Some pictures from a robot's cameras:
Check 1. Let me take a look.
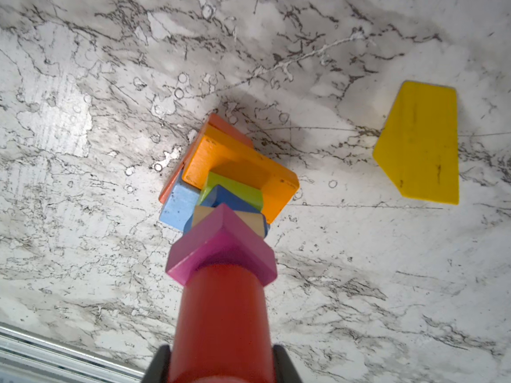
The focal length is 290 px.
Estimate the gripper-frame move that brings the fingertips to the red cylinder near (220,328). right 0.000 metres, up 0.022 metres and back 0.006 metres
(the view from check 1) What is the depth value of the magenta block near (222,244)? 0.100 metres
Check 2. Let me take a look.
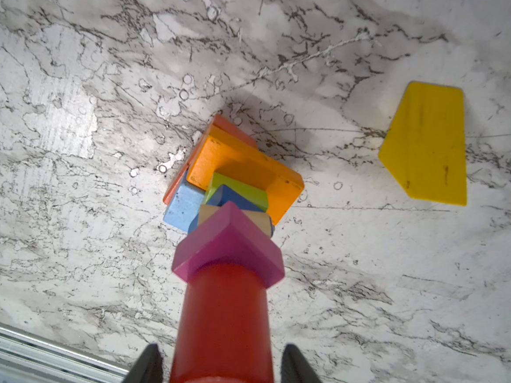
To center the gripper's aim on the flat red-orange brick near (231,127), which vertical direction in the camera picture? up
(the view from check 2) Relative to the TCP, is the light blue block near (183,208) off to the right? no
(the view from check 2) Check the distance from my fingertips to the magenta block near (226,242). 0.036 metres
